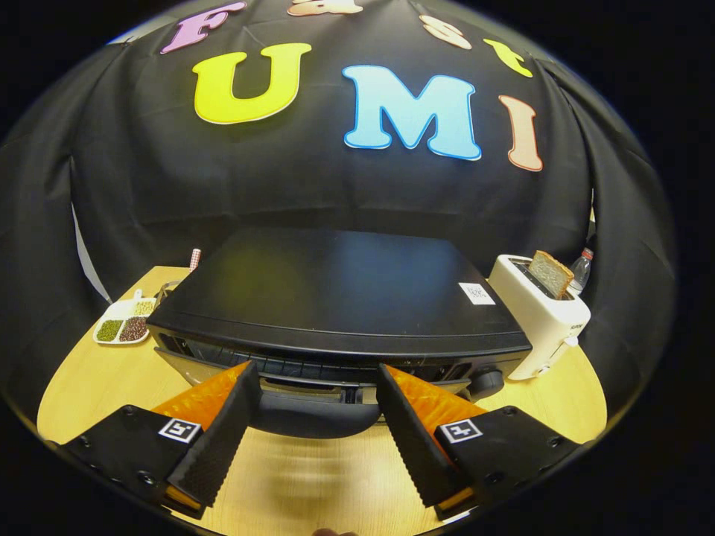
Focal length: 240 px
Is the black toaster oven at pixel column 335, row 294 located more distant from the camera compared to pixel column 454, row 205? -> No
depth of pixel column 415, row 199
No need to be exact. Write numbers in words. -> Fifty-six centimetres
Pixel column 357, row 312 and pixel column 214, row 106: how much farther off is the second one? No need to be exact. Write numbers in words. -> Nineteen centimetres
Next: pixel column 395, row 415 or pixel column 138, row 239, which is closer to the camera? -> Pixel column 395, row 415
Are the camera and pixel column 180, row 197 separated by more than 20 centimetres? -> Yes
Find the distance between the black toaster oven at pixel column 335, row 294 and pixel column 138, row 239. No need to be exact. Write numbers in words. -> Seventy-two centimetres
